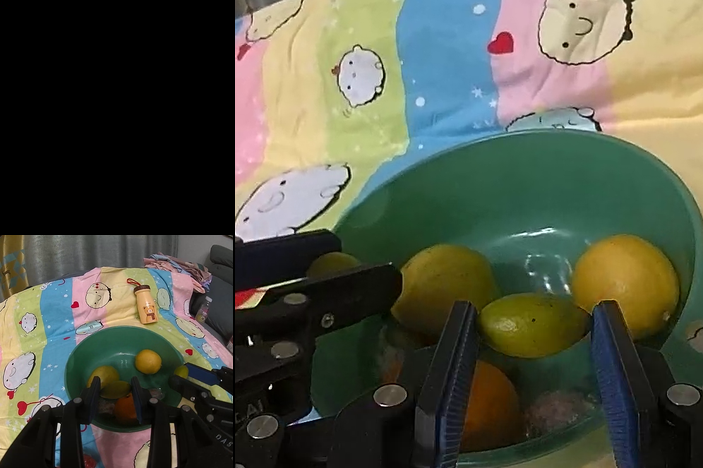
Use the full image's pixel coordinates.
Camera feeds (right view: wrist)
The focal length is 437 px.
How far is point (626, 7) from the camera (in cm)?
37.8
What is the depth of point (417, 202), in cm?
27.8
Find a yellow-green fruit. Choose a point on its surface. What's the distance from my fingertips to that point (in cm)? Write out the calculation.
Where the fingertips would meet: pixel (537, 321), depth ≈ 12.9 cm
Yellow-green fruit: pixel (534, 323), depth ≈ 11.2 cm
Ahead = object depth − fingertip depth = 11.2 − 12.9 = -1.7 cm
Right of the fingertips ≈ -0.1 cm
Down from the fingertips ≈ -0.4 cm
Straight-line distance = √(ahead² + right² + down²) = √((-1.7)² + (-0.1)² + (-0.4)²) = 1.7 cm
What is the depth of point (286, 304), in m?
0.106
